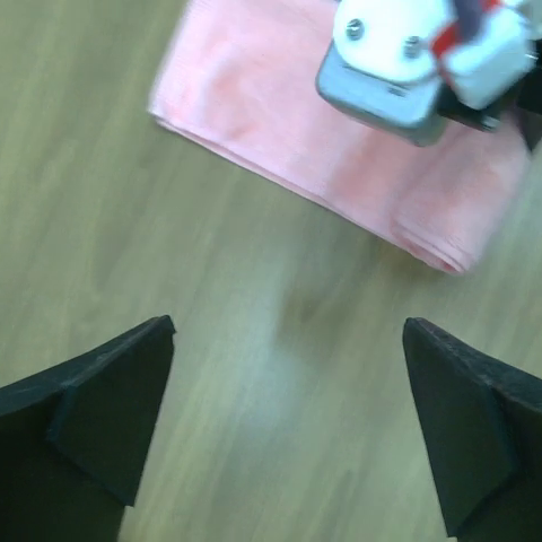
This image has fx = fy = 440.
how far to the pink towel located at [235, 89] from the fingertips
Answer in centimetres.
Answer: 21.6 cm.
